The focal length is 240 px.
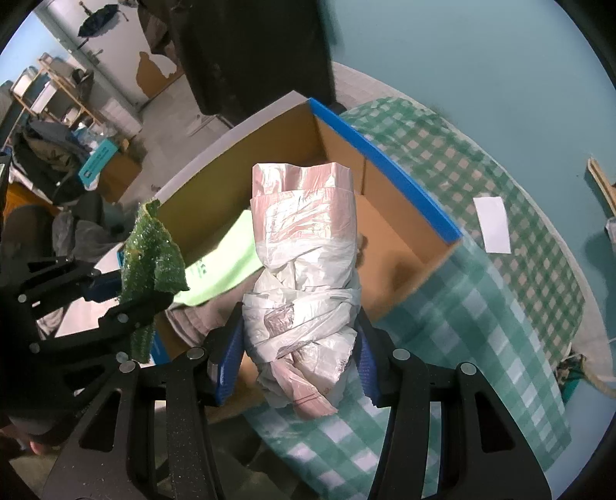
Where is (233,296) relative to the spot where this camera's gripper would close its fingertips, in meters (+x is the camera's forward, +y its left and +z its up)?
(0.124, 0.074, -0.017)

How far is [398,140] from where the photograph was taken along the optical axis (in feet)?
2.26

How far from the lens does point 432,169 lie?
646mm

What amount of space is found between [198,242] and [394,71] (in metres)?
0.84

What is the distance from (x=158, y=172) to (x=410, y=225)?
1.67 m

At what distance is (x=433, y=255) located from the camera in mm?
225

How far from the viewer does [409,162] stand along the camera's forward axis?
2.157ft

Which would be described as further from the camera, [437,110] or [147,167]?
[147,167]

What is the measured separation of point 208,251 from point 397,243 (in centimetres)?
25.5

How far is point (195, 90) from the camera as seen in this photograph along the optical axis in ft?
2.42

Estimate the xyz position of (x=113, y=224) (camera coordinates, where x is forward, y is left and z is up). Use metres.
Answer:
(1.218, 1.221, 0.161)

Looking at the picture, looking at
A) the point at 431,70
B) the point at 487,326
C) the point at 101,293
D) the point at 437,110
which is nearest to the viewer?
the point at 101,293

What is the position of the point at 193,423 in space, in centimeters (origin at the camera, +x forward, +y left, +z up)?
(4.4, 2.7, -4.5)

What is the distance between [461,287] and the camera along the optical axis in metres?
0.25

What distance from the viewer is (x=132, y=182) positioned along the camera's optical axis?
144.7 cm

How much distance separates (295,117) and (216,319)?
9.85 inches

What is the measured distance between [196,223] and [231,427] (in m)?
0.29

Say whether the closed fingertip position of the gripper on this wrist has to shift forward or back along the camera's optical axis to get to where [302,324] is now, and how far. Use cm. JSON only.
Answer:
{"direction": "back", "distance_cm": 4.5}

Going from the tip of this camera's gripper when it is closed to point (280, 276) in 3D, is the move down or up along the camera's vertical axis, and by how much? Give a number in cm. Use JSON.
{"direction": "up", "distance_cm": 2.5}

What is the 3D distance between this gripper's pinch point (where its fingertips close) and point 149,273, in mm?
102

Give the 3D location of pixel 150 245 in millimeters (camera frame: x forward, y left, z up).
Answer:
(128, 93, 2)

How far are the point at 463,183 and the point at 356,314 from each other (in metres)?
0.76

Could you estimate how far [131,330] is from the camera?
107 millimetres

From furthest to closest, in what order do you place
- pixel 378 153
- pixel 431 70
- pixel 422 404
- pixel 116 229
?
pixel 116 229 > pixel 431 70 > pixel 378 153 > pixel 422 404

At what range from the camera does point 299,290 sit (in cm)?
9.0

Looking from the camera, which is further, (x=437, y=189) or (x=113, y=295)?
(x=437, y=189)

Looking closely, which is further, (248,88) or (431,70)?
(248,88)
